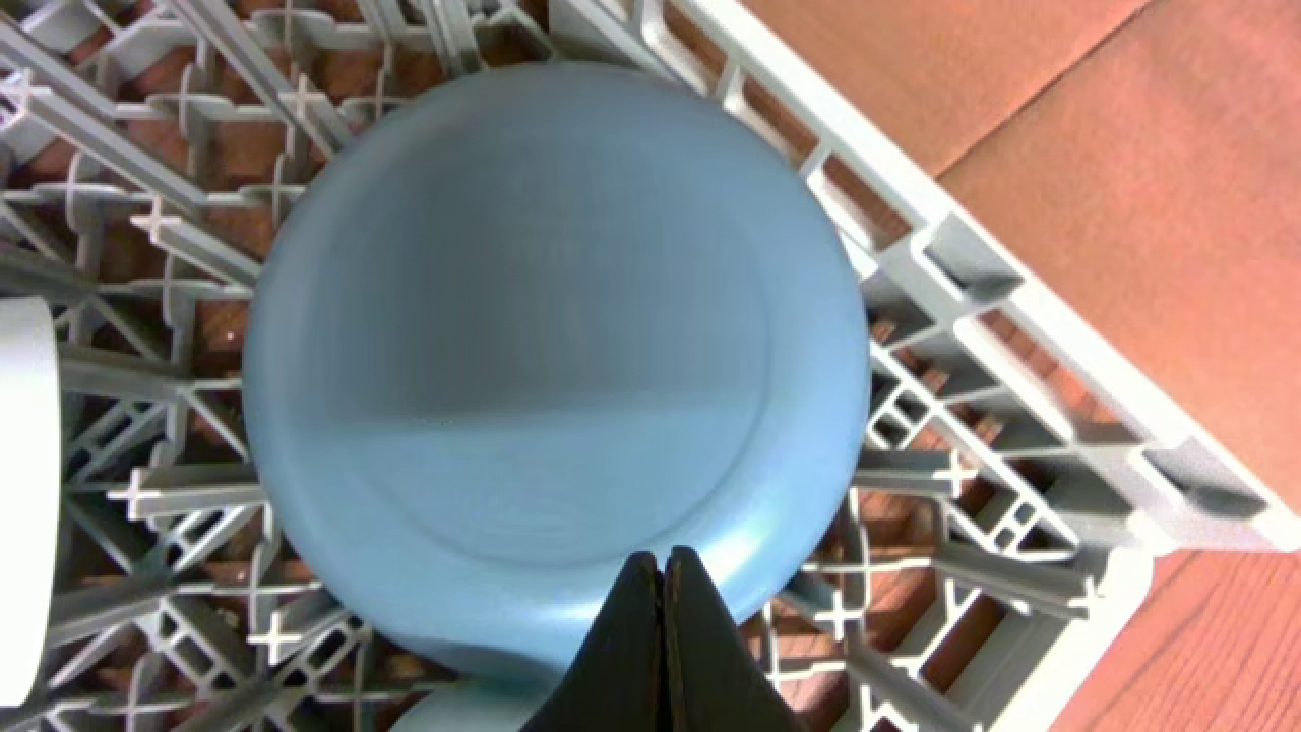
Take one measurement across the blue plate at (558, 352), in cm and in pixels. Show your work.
Real size ≈ 17.3 cm
Opposite edges: (255, 451), (852, 274)
Apparent size = √((852 - 255)² + (451 - 274)²) = 623 px
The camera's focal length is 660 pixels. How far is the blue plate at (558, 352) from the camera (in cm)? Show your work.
Distance = focal length · real size / apparent size = 660 · 17.3 / 623 = 18.3 cm
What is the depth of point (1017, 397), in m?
0.227
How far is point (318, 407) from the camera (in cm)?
17.3
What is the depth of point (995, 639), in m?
0.264
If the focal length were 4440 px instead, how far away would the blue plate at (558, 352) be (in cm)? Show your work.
Distance = focal length · real size / apparent size = 4440 · 17.3 / 623 = 123.3 cm
